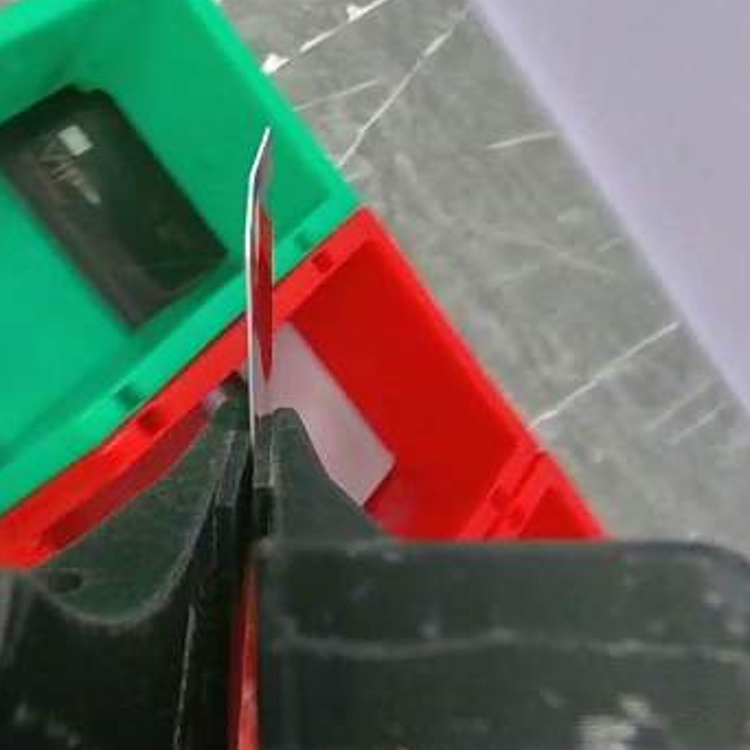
The arm sets a ruler down so it separates the pale card @ [332, 424] from the black card @ [101, 202]. Which side of the ruler is the pale card @ [332, 424] on in the image, right or left? -> Right.
If a zoomed-in crop is centered on the black card @ [101, 202] and I want it on the pale card @ [332, 424] instead, which way do I slide the crop, right or left? -> Right.
